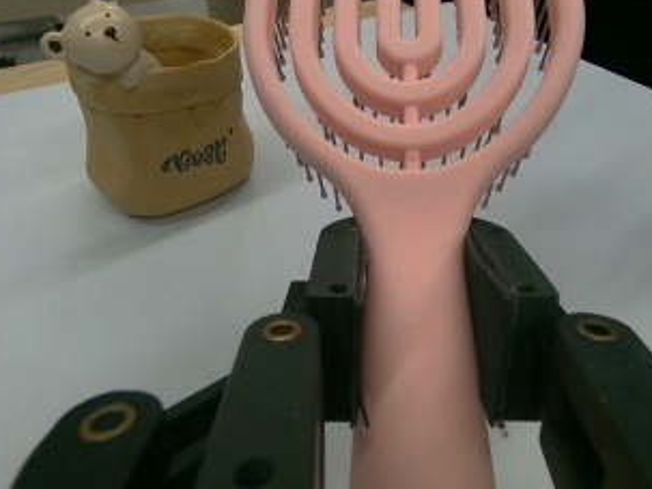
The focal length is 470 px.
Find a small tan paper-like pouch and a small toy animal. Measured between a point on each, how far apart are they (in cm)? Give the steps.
Small tan paper-like pouch: pixel (168, 138), depth ~ 21.4 cm
Small toy animal: pixel (97, 42), depth ~ 17.5 cm
Difference across the image ~ 3.1 cm
Depth difference = 21.4 - 17.5 = 3.9 cm
Straight-line distance = sqrt(difference across the image**2 + depth difference**2) = sqrt(3.1**2 + 3.9**2) = 5.0 cm
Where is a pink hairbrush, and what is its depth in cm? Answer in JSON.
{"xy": [403, 117], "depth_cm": 8.8}
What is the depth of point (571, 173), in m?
0.30
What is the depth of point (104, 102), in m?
0.20
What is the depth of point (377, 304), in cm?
8.0
